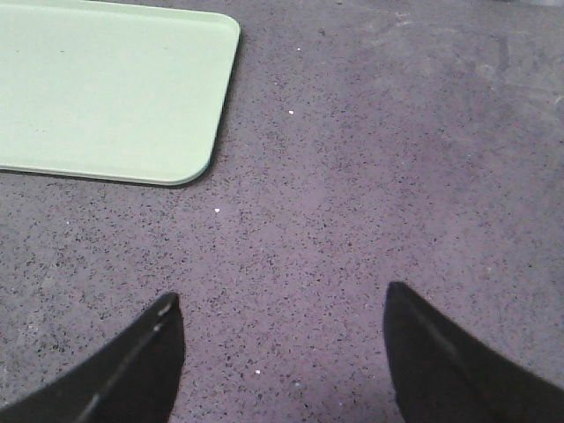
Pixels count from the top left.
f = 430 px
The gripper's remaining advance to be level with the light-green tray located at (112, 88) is thirty-seven centimetres.
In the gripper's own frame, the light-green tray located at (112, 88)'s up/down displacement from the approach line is two centimetres up.
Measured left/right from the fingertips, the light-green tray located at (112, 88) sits eighteen centimetres to the left.
